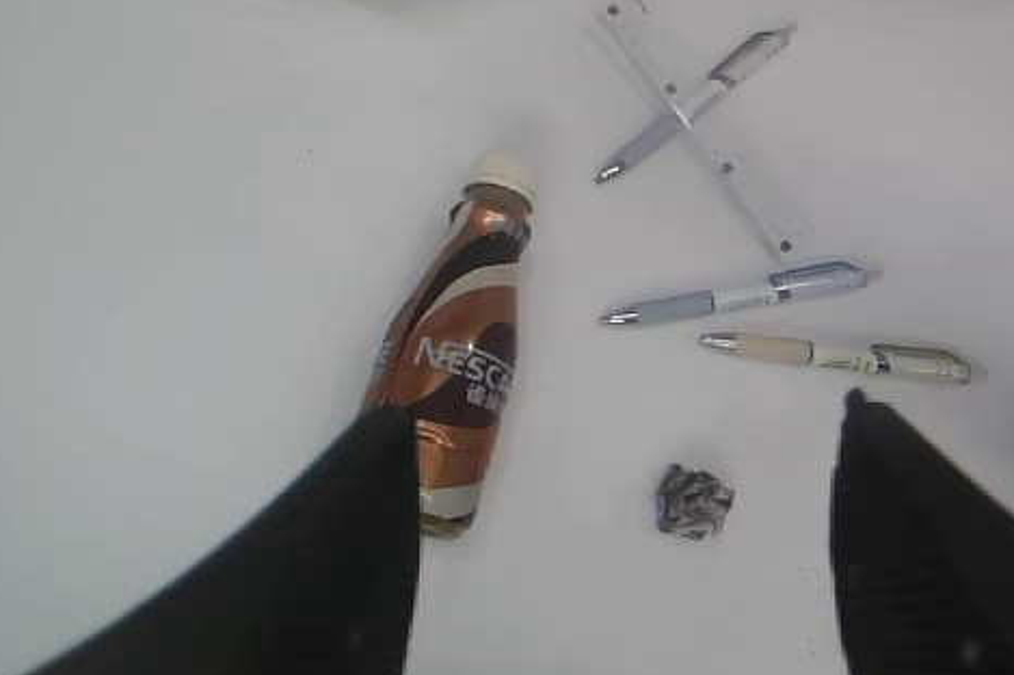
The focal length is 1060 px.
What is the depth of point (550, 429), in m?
0.485
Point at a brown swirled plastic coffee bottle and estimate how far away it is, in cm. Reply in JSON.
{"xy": [446, 360], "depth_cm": 42.8}
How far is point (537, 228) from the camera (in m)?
0.517
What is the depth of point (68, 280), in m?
0.463
